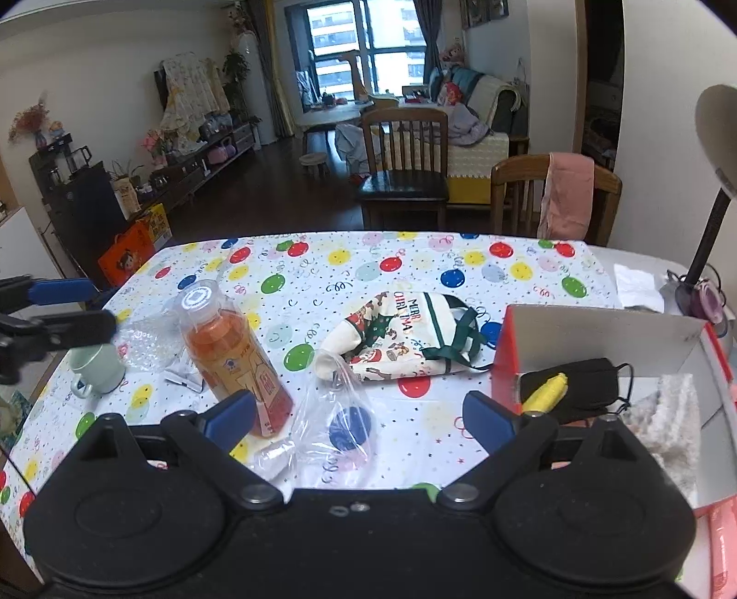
Input: Does the camera see the surface at column 183, row 62 from a shorter distance than the surface at column 330, row 440?
Output: nope
Input: is the camera less than 38 centimetres away from the surface at column 122, row 294
Output: nope
Input: I need to know if the surface at column 531, row 418 is closer than 17 centimetres to the camera.
Output: yep
Input: If you stretched a string from the surface at column 559, row 134 straight to the surface at column 577, row 200, how long would it be, in cm?
Output: 109.7 centimetres
